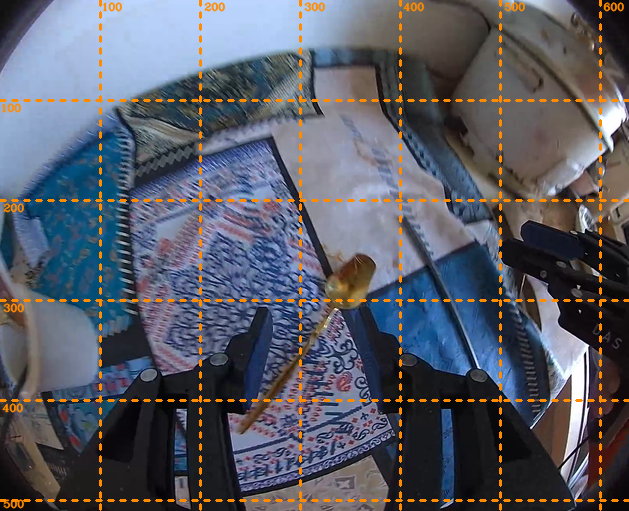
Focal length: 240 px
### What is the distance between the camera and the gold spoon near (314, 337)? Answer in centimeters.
18.8

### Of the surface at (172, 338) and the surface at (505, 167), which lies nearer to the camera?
surface at (172, 338)

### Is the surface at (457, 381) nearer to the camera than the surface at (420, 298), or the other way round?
surface at (457, 381)

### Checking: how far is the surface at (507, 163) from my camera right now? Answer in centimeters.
23.5

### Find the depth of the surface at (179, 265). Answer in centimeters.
19.0

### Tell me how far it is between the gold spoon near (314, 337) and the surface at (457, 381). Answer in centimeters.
13.4

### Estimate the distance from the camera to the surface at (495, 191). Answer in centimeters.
27.8

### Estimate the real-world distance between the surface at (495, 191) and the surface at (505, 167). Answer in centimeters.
4.5

